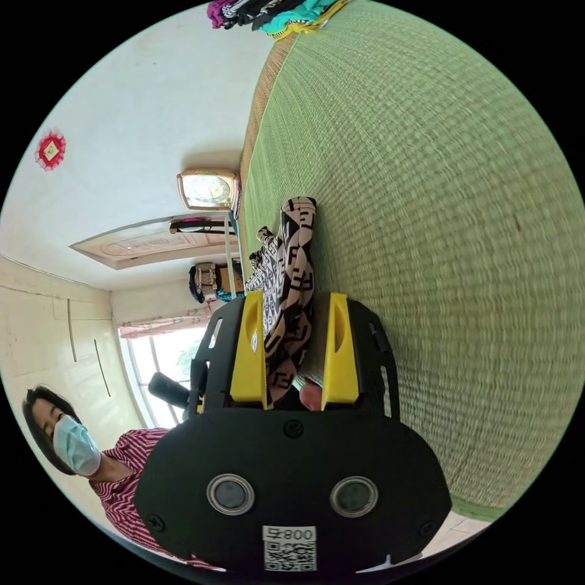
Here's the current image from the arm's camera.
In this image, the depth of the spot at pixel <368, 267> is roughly 14.4 cm.
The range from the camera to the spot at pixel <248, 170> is 56.2 cm.
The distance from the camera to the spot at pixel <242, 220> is 90.1 cm.
